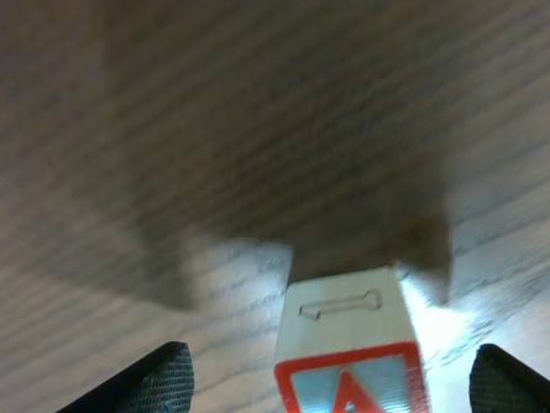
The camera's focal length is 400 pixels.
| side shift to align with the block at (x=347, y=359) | right: 0.5 cm |
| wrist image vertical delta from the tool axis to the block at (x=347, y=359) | up: 1.4 cm |
